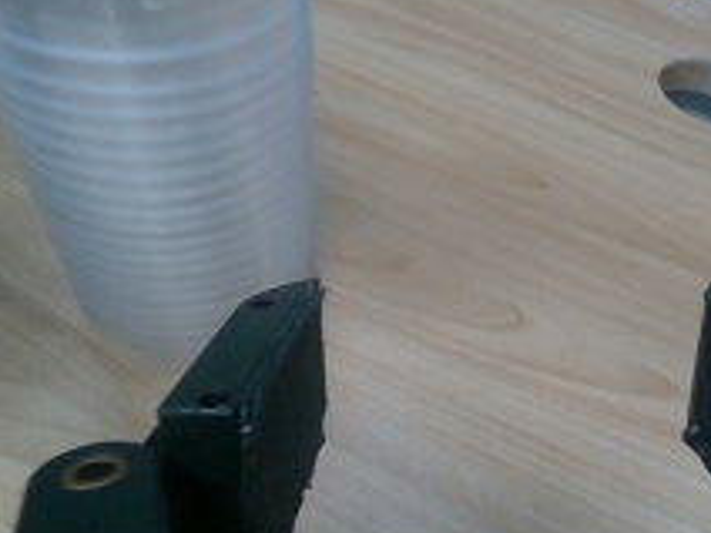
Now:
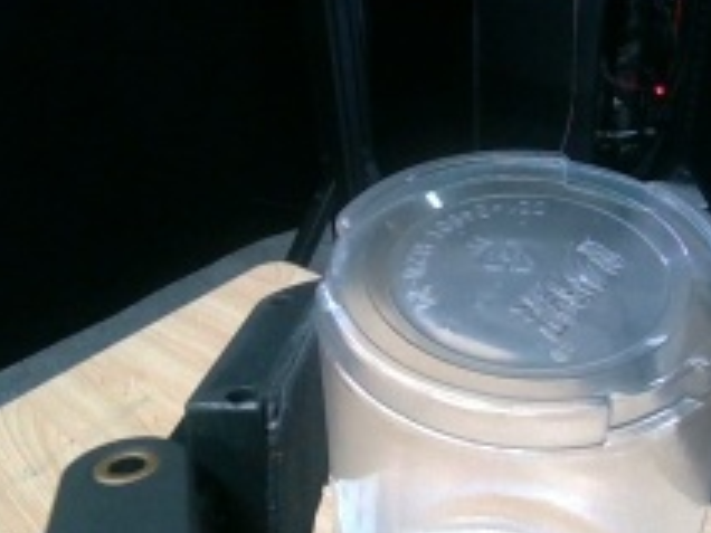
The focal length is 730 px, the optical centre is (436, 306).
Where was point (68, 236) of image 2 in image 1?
out of view
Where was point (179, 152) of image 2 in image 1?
out of view
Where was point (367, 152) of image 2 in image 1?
out of view
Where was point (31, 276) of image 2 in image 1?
out of view
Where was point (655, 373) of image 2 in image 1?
out of view
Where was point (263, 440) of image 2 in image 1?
on the gripper
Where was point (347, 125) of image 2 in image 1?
out of view
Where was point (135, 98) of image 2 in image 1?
out of view
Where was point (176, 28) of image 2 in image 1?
out of view
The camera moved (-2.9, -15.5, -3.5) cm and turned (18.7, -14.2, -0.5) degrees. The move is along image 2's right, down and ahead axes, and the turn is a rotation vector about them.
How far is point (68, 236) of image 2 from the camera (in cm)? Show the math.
Same point in image 1: out of view, so can't triangulate
Depth by eye ~ 126.6 cm
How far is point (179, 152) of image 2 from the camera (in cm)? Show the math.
Same point in image 1: out of view, so can't triangulate
Depth by eye ~ 135.6 cm
